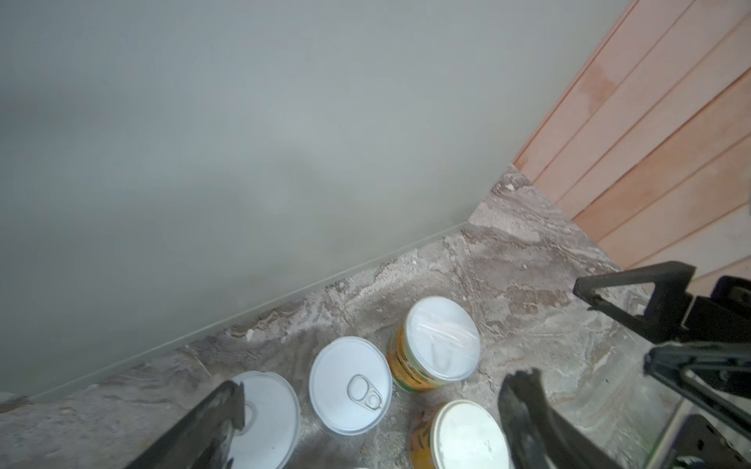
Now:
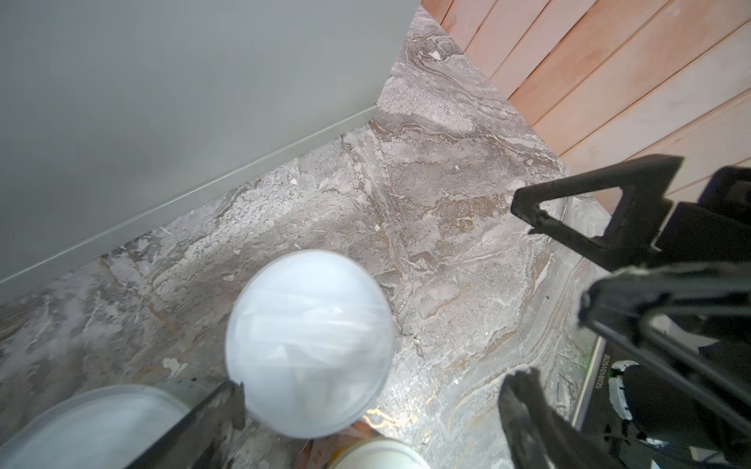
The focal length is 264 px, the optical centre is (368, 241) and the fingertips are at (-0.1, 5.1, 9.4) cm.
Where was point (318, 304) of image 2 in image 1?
[445, 321]
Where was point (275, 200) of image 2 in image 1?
[404, 271]
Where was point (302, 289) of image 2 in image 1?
[437, 312]
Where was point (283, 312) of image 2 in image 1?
[430, 320]
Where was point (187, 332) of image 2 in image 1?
[359, 334]
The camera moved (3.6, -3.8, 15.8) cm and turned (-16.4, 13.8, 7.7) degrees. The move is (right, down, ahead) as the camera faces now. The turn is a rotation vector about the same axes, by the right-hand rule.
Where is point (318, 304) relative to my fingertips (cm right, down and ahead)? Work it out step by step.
Match in image 1: (445, 321)
Lens distortion: small, but non-square pixels can throw off triangulation
Depth ≈ 12.3 cm
Right of the camera = (x − centre x) × depth ÷ focal length = (318 − 368) × 12.3 ÷ 264 = -2.3 cm
Down from the camera = (y − centre y) × depth ÷ focal length = (304 − 241) × 12.3 ÷ 264 = 2.9 cm
Offset = (right, down, depth) − fingertips = (-2.3, 2.9, 12.3) − (-0.1, 5.1, 9.4) = (-2.2, -2.2, 2.9) cm
Between the fingers? no
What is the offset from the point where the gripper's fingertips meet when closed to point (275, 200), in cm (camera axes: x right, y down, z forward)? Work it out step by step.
Match in image 1: (404, 271)
Lens distortion: small
Corrected for the turn = (404, 271) rotated by (16.4, -13.8, -7.7) degrees = (338, 194)
Parallax in x = 338 − 275 = 63 px
Pixels from centre = 338 − 368 = -30 px
Depth = (focal length × move right − pixels from centre × move ahead) ÷ parallax = (264 × 3.6 − (-30) × 15.8) ÷ 63 = (950.4 − (-474)) ÷ 63 = 1424.4 ÷ 63 = 22.6 cm
Right of the camera ≈ -7.9 cm
Down from the camera ≈ -3.3 cm
Offset = (right, down, depth) − fingertips = (-7.9, -3.3, 22.6) − (-0.1, 5.1, 9.4) = (-7.8, -8.4, 13.2) cm
Between the fingers? no
